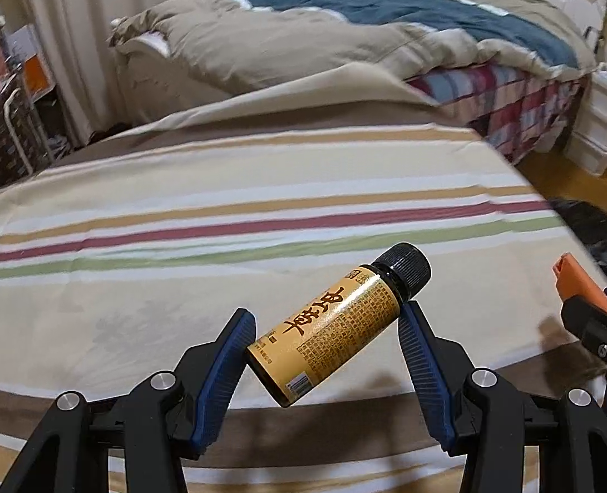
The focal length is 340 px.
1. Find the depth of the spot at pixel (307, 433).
roughly 133 mm
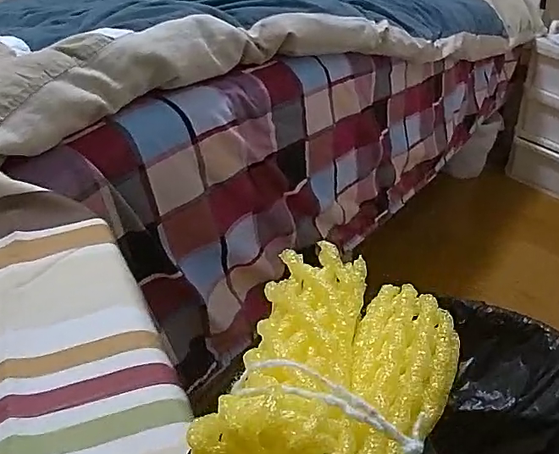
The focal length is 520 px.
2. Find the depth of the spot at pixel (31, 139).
roughly 378 mm
